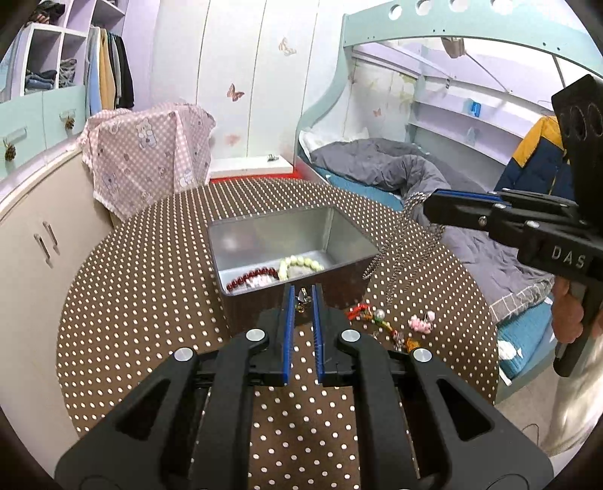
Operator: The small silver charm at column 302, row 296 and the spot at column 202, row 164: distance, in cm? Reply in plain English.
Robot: The vector from the small silver charm at column 302, row 296 to the spot at column 202, row 164 has a length of 131.8 centimeters.
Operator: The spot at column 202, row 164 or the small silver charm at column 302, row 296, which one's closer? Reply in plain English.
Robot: Of the small silver charm at column 302, row 296 and the spot at column 202, row 164, the lower depth value goes to the small silver charm at column 302, row 296.
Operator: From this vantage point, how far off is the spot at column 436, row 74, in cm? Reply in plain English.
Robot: Seen from the camera, the spot at column 436, row 74 lies at a depth of 149.0 centimeters.
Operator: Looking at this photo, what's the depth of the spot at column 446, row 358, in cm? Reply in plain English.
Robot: In this image, the depth of the spot at column 446, row 358 is roughly 17.6 centimeters.
